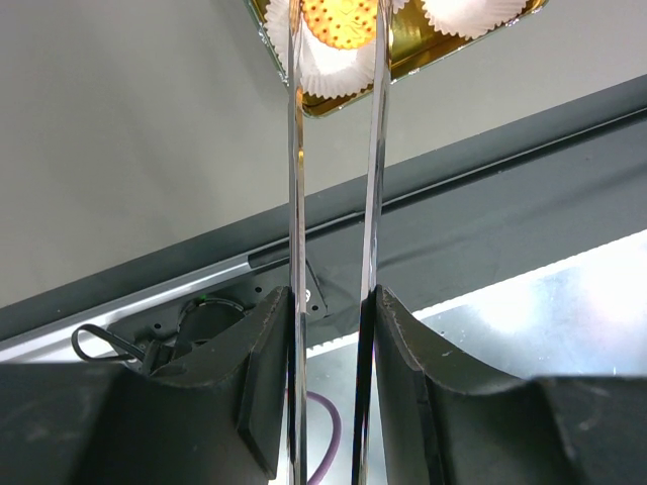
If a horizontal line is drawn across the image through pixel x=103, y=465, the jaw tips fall above it.
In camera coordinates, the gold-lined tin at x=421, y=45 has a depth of 25.6 centimeters.
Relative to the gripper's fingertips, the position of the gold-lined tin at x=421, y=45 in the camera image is higher.
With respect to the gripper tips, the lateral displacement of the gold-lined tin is 5.7 centimeters to the right.
